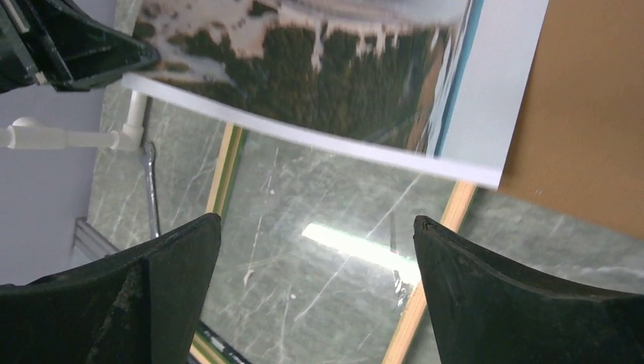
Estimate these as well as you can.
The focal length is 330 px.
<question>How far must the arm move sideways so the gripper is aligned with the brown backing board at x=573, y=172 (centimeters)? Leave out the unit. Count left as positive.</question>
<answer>-21.3</answer>
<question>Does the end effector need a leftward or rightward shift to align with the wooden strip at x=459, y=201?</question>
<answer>right</answer>
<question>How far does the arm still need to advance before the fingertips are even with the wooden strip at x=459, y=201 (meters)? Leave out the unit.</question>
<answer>0.100</answer>
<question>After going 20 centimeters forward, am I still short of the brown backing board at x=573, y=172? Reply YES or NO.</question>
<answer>NO</answer>
